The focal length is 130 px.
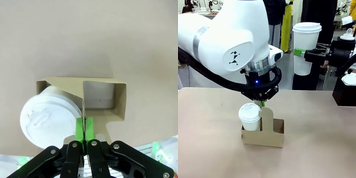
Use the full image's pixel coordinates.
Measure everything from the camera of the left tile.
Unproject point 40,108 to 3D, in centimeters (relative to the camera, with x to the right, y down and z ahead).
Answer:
(-6.1, 2.5, 16.0)

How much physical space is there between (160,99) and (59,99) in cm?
34.6

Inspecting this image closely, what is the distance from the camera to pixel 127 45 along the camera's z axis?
347 millimetres

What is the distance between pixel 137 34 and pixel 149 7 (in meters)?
0.110

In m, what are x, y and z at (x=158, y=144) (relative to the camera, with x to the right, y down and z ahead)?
(0.364, 0.285, 0.589)

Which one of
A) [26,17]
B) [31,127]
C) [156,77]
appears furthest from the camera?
[156,77]

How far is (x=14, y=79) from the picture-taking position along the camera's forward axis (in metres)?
0.325

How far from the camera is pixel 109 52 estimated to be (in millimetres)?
344

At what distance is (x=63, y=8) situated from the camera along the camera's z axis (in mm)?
309

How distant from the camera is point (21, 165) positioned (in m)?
0.489

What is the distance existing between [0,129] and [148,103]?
46.5 centimetres

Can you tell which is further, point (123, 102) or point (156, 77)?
point (156, 77)

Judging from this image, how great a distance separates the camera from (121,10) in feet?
1.076

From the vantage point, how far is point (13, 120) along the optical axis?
1.124ft

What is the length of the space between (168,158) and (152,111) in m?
0.351

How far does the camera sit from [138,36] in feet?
1.136

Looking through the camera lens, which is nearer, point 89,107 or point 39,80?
point 39,80

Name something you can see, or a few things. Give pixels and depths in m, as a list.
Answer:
- short white domed-lid cup (49, 120): 0.165 m
- brown cardboard carrier (119, 104): 0.345 m
